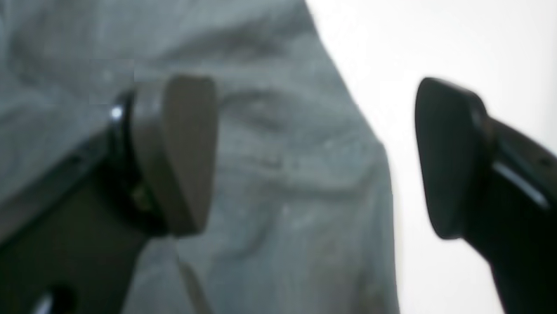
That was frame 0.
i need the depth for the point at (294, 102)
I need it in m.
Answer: 0.208
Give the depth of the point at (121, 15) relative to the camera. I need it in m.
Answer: 0.217
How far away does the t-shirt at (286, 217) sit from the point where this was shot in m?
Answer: 0.196
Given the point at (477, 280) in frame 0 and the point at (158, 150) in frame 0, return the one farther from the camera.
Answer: point at (477, 280) in frame 0
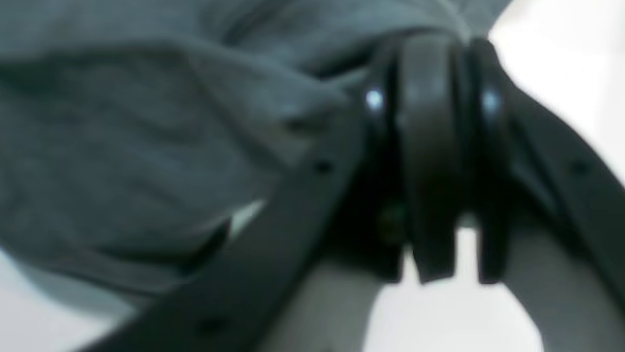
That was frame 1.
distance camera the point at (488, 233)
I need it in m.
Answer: 0.097
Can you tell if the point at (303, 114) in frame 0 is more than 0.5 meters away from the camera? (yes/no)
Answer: No.
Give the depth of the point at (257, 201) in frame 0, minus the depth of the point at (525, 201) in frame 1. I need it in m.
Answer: 0.115
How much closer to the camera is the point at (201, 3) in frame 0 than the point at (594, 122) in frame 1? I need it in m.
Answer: 0.053
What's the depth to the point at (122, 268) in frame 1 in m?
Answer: 0.201
